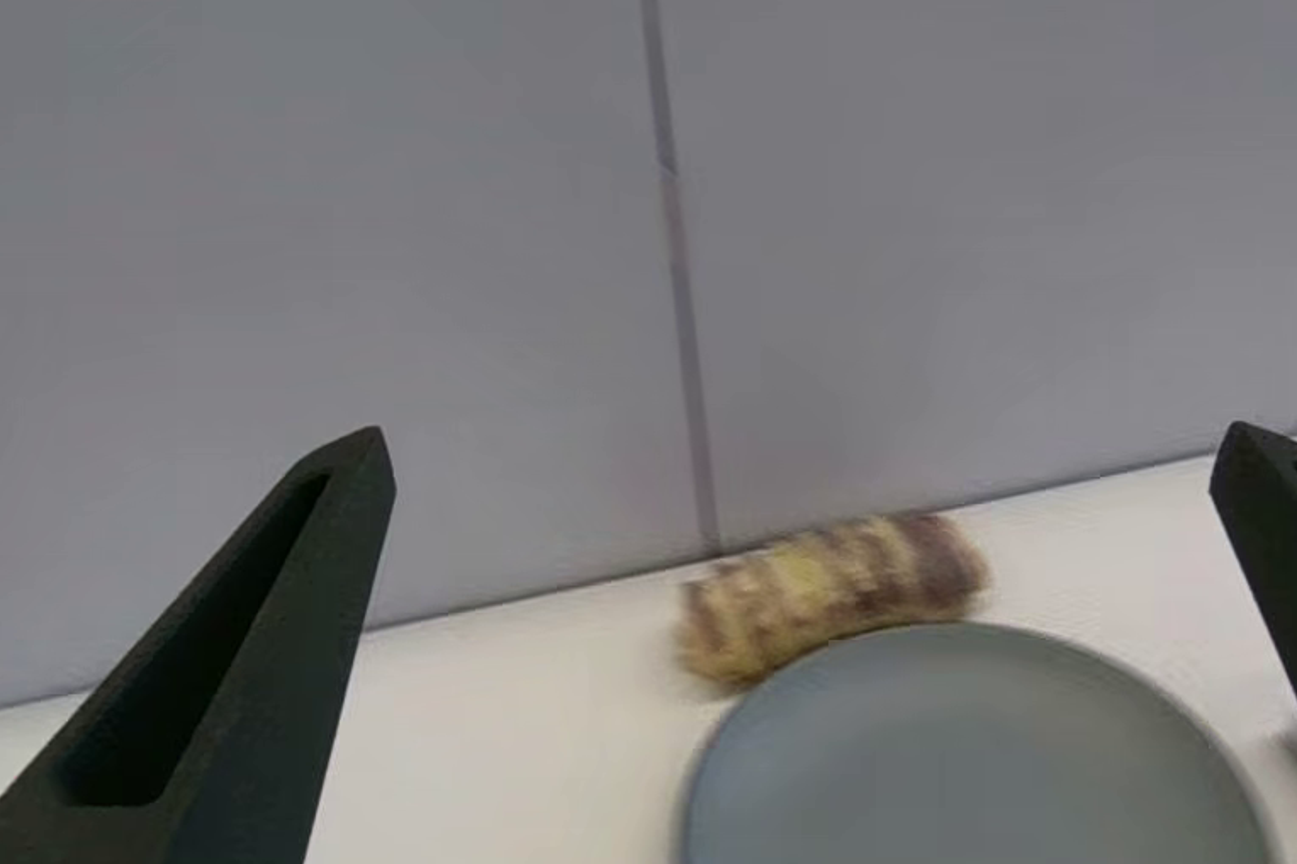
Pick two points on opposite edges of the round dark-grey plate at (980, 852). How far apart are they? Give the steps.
Physical size ~ 22.4 cm
Opposite edges: (681, 854), (1267, 846)
Size in the image = sqrt((1267 - 681)**2 + (854 - 846)**2) = 586 px
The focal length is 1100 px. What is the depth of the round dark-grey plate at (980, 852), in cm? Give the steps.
Depth = focal length * physical size / size in the image = 1100 * 22.4 / 586 = 42.0 cm
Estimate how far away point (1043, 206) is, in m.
0.533
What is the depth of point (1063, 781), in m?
0.460
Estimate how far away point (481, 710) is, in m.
0.537
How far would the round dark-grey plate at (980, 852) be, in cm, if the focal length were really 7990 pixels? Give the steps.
Depth = focal length * physical size / size in the image = 7990 * 22.4 / 586 = 305.4 cm
